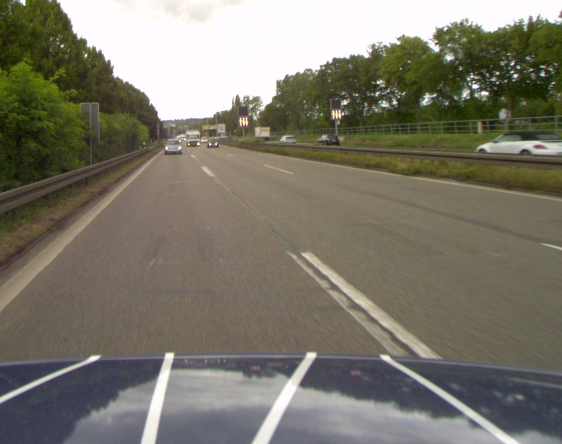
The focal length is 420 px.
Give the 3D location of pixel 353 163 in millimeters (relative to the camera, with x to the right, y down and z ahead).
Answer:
(3322, -2996, 22330)

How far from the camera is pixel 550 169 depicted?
1251 cm

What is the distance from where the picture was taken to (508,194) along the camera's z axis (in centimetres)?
1243

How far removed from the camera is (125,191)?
1297 centimetres

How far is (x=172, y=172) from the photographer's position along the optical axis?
19.8 metres

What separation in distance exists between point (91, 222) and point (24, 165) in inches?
78.6

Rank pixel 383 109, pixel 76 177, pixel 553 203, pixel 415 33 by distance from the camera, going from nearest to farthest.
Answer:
pixel 76 177
pixel 553 203
pixel 415 33
pixel 383 109

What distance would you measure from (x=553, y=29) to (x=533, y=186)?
92.2 feet

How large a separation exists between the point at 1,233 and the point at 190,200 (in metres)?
5.33

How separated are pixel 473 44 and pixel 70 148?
40912mm

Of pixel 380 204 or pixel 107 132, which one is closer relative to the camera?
pixel 380 204

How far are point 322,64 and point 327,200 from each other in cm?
6418

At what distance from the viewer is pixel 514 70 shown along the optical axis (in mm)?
41634

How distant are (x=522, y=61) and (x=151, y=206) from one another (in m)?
40.7

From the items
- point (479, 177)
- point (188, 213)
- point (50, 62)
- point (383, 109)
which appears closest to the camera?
point (188, 213)

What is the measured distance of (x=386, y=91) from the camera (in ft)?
218

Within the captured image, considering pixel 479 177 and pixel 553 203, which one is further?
pixel 479 177

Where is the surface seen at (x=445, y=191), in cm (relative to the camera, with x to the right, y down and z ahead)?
(423, -97, 1312)

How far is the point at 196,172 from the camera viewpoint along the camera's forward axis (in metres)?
19.4

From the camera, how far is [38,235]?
635cm

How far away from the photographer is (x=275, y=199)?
1129cm

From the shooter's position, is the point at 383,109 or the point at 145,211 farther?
the point at 383,109

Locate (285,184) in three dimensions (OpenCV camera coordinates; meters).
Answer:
(0.00, -1.28, 14.74)
